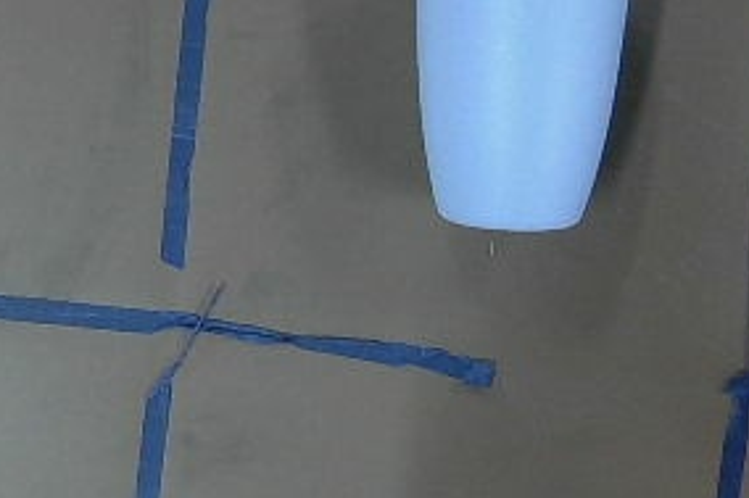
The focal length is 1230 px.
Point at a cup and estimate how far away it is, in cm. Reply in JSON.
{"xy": [520, 3], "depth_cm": 42.2}
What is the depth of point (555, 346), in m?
0.499
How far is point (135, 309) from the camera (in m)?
0.497
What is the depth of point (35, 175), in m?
0.494
